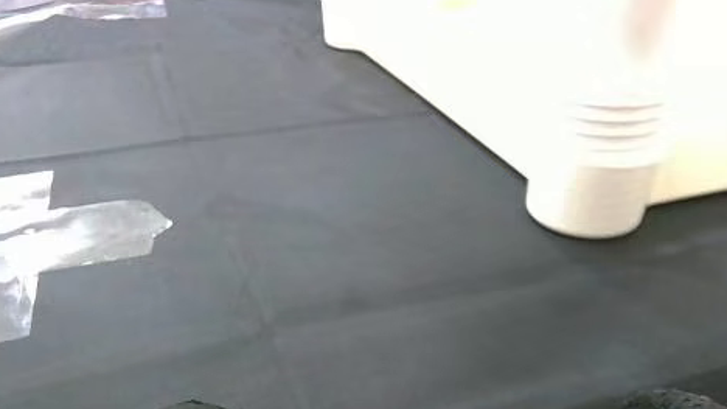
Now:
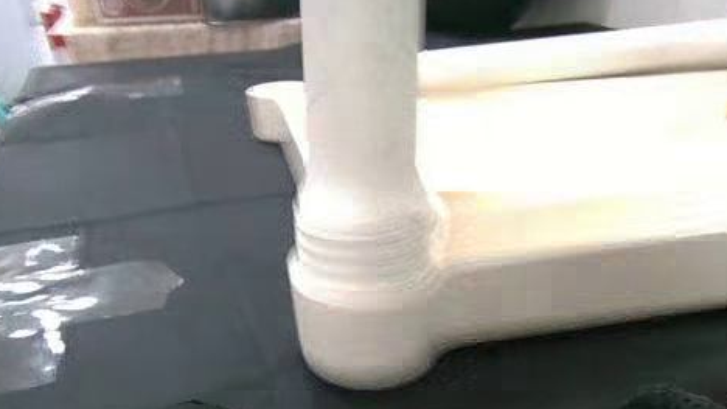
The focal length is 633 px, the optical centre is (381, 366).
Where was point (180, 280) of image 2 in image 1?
[169, 223]
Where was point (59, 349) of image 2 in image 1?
[36, 298]
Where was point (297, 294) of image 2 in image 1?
moved
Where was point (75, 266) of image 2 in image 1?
[50, 206]
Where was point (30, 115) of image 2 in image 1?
out of view
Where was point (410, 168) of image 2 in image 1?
moved
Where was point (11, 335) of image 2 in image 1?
out of view
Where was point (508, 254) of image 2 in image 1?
moved
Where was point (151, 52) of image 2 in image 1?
out of view
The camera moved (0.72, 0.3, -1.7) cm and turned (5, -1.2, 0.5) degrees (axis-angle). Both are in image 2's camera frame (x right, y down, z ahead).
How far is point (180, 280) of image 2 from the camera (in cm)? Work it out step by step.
Same point in image 1: (169, 223)
Lens distortion: small
Corrected for the turn = (169, 223) rotated by (-5, 1.2, -0.5) degrees = (186, 283)
Disparity in x = 186 - 180 = 6 px, too small to triangulate
Estimated depth ≈ 26.6 cm
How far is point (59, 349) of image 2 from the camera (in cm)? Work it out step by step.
Same point in image 1: (36, 298)
Lens distortion: small
Corrected for the turn = (36, 298) rotated by (-5, 1.2, -0.5) degrees = (54, 357)
Disparity in y = 357 - 349 = 8 px, too small to triangulate
Estimated depth ≈ 22.6 cm
